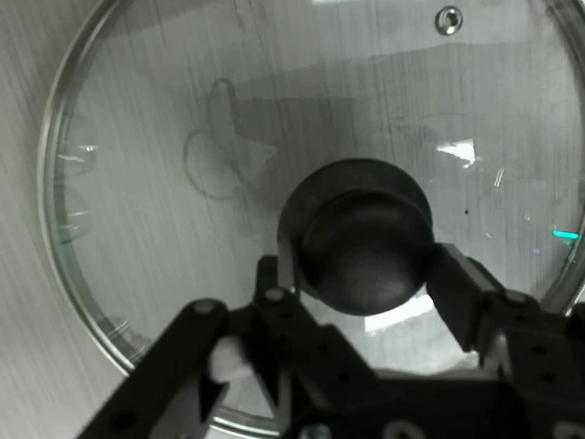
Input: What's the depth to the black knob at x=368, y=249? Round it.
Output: 16cm
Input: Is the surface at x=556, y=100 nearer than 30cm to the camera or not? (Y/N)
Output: Y
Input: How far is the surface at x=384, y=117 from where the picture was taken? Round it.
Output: 19cm
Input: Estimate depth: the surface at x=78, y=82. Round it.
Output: 18cm
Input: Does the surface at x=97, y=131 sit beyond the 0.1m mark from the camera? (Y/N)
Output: Y
